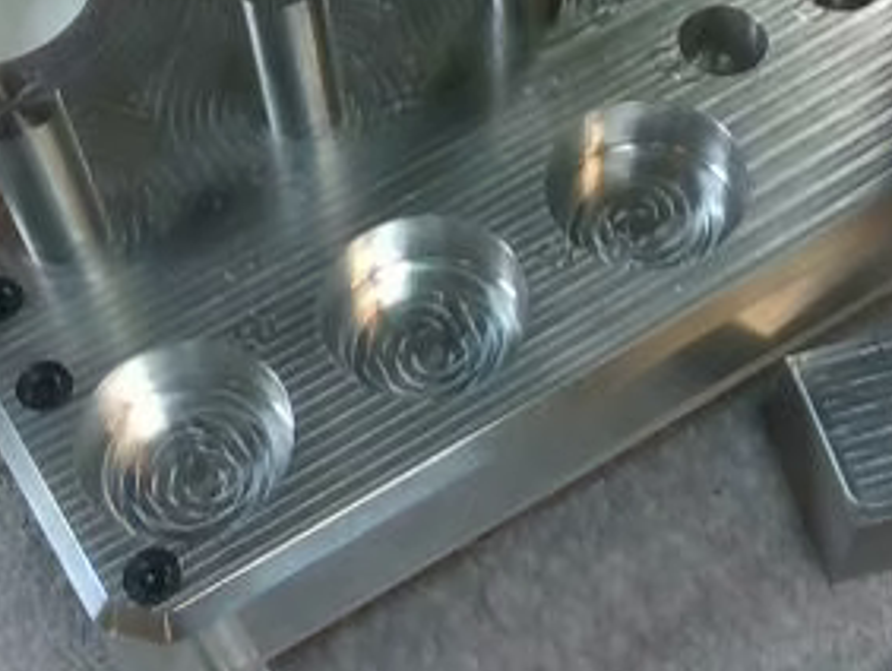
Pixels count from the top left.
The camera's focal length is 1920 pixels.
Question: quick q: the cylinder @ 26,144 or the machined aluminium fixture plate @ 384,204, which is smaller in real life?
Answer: cylinder

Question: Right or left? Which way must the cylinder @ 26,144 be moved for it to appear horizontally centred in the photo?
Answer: right

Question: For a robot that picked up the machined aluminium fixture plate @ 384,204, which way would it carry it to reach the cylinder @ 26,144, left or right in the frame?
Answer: left

